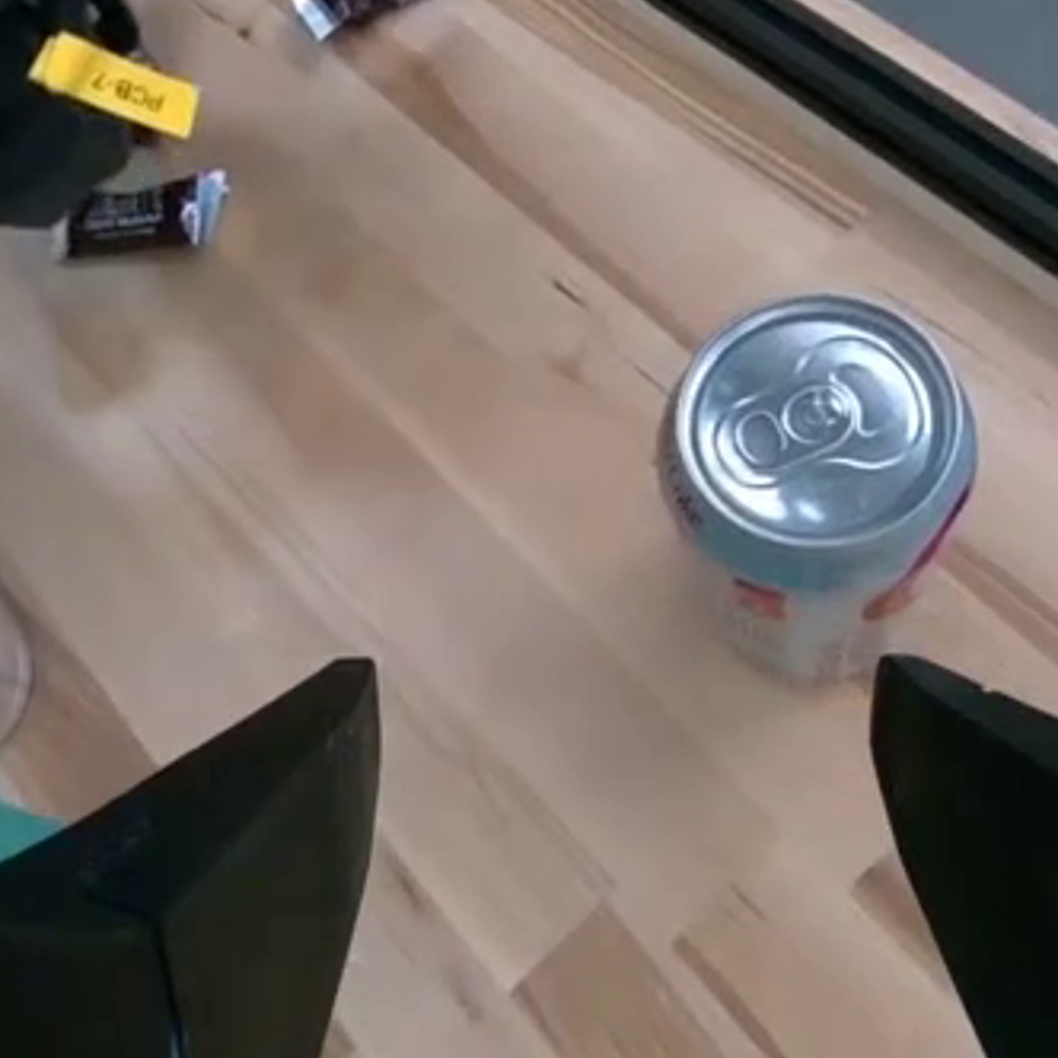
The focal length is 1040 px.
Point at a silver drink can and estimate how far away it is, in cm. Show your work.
Pixel: (817, 441)
Edges: (671, 402), (940, 547)
Span in the image = sqrt((940 - 671)^2 + (547 - 402)^2) = 306 px
Actual span ≈ 5.9 cm
Distance = focal length * actual span / span in the image = 1040 * 5.9 / 306 = 20.1 cm
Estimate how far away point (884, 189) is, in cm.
35.0
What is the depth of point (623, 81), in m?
0.387
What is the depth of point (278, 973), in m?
0.076
